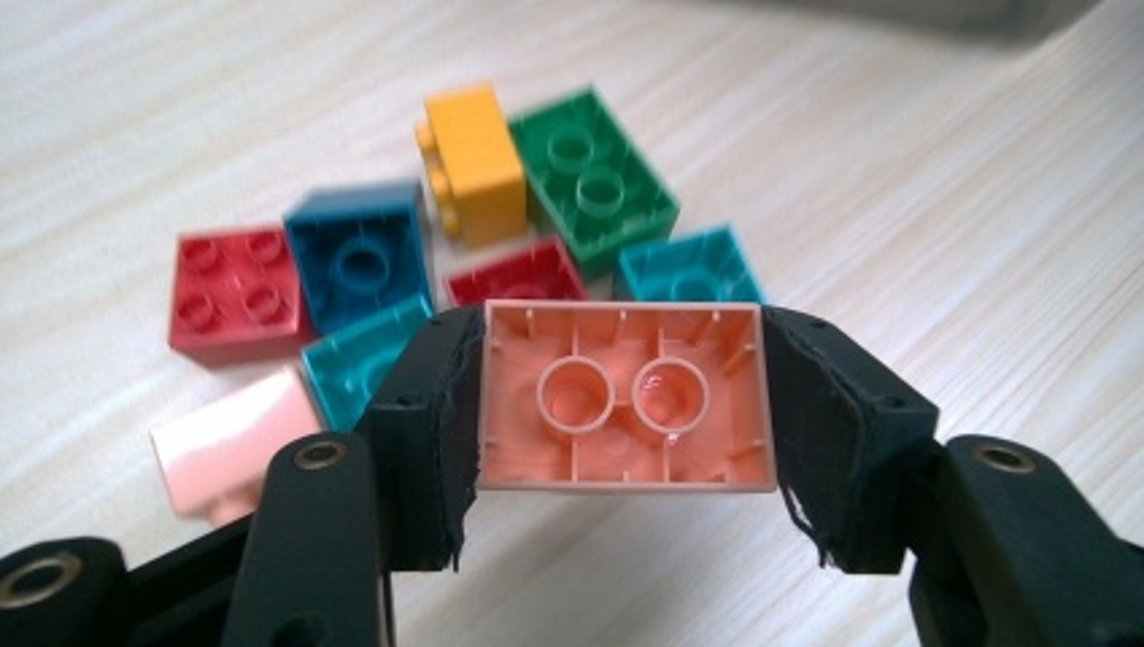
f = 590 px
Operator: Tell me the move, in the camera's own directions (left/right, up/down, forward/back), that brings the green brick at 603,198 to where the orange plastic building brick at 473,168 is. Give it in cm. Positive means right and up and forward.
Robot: [-3.4, 0.4, -1.5]
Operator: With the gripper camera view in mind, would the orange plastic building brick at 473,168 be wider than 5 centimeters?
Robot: No.
